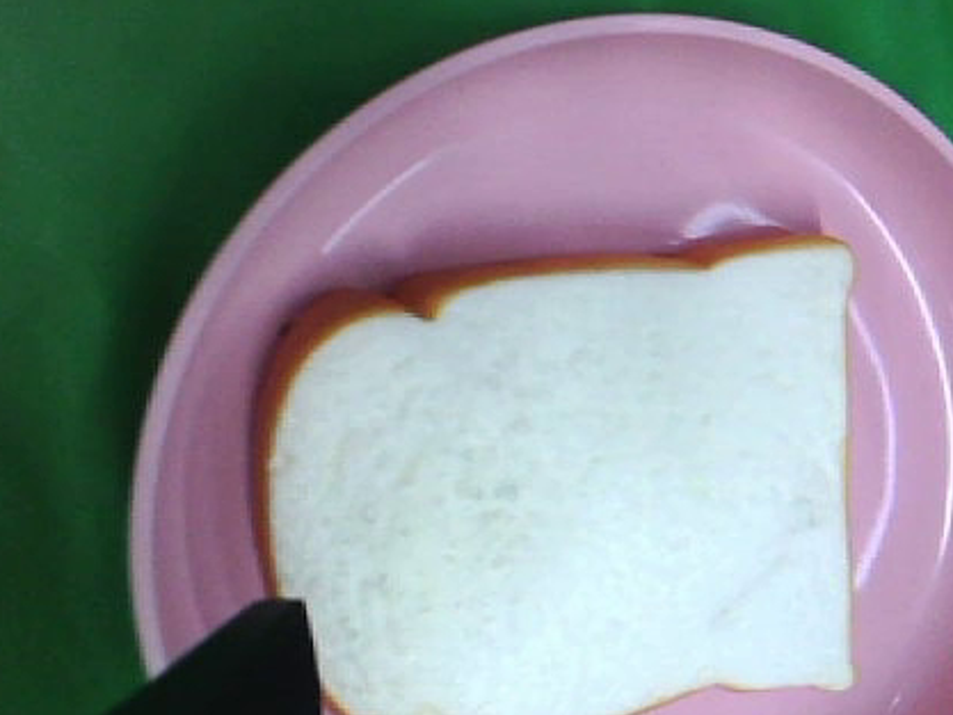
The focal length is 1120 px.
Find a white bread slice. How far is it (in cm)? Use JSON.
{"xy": [554, 478], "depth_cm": 23.1}
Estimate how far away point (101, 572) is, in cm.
22.4
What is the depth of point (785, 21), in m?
0.265
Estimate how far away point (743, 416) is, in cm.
24.4
